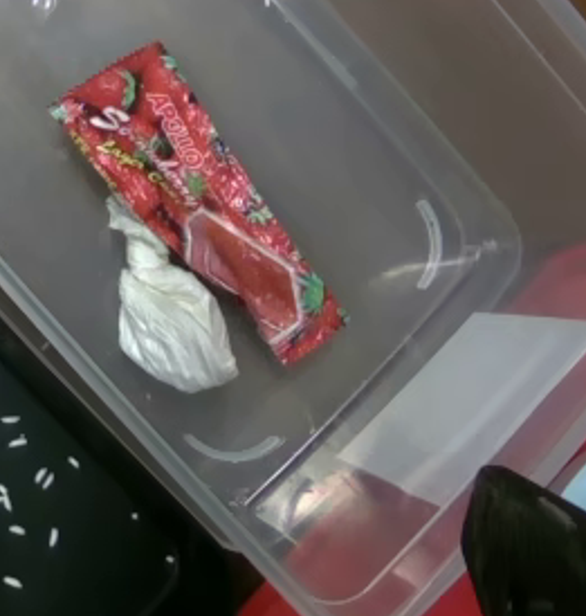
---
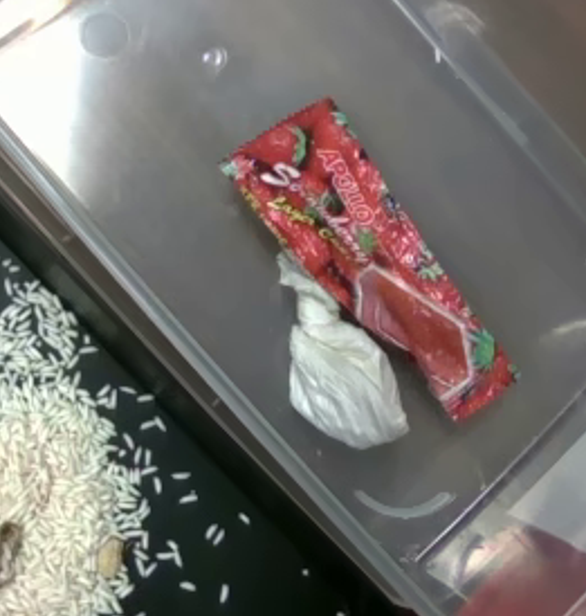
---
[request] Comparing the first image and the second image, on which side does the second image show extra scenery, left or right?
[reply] left
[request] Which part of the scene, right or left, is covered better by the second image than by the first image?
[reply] left
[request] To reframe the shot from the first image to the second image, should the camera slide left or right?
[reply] left
